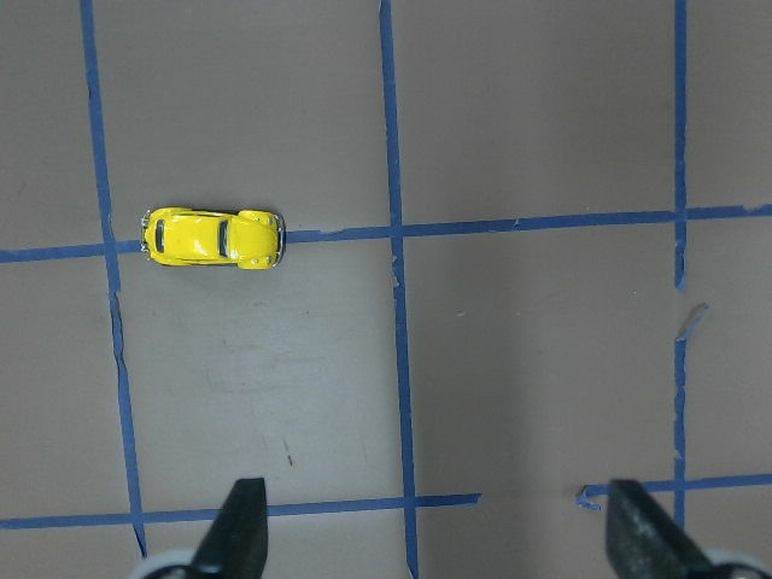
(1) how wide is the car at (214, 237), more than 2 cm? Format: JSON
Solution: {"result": true}
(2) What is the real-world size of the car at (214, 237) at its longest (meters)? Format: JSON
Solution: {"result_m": 0.112}
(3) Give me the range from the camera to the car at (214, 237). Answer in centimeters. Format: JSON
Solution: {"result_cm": 43.8}
